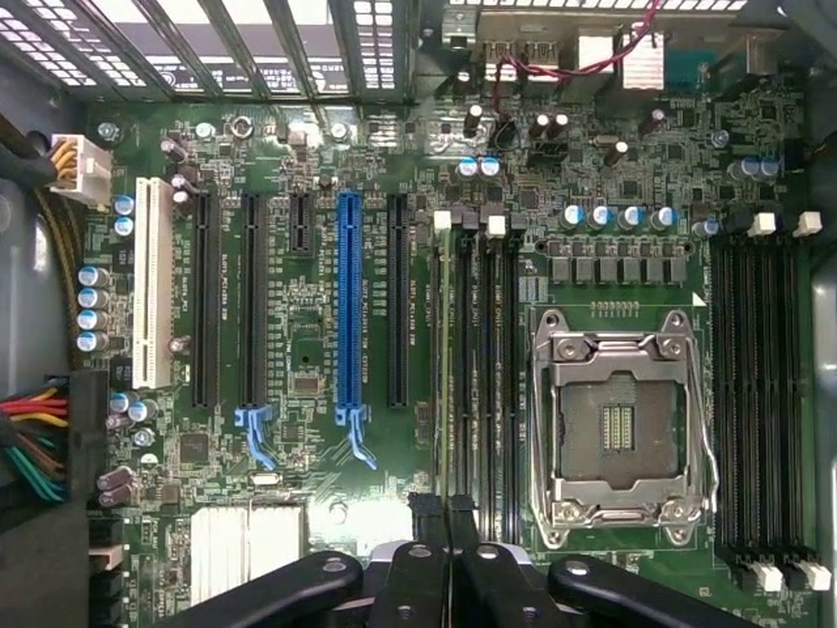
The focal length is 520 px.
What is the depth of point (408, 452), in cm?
22.2
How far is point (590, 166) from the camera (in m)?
0.229
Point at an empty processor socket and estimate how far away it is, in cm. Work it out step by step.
Pixel: (615, 425)
Edges: (618, 331), (622, 523)
Size in the image = sqrt((622 - 618)^2 + (523 - 331)^2) = 192 px
Actual size: about 8.2 cm
Depth = focal length * actual size / size in the image = 520 * 8.2 / 192 = 22.2 cm
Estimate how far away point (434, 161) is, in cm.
22.7
